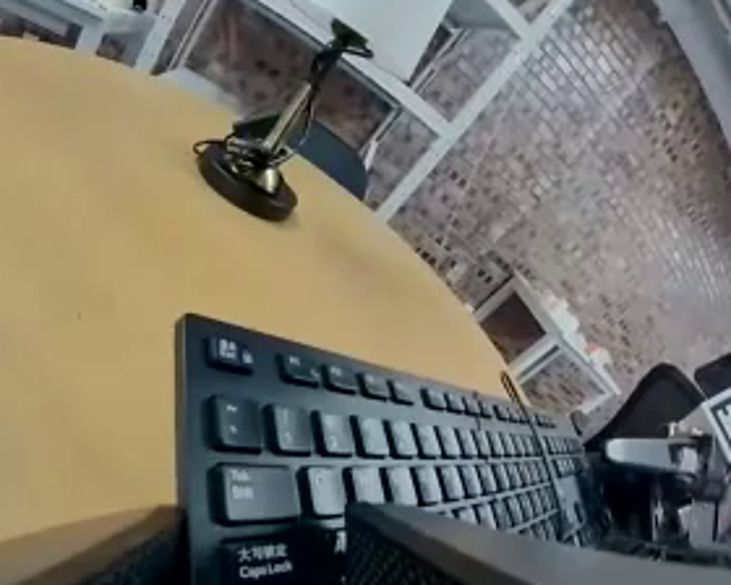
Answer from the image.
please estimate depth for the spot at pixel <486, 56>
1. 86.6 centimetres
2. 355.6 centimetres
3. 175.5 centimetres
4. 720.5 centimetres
3
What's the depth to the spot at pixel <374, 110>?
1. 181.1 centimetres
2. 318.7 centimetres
1
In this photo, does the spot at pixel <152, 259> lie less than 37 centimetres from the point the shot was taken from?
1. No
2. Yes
2
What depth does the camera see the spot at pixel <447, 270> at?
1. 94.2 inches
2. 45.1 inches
1
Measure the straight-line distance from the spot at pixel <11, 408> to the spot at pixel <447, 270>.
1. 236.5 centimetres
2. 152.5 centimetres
1
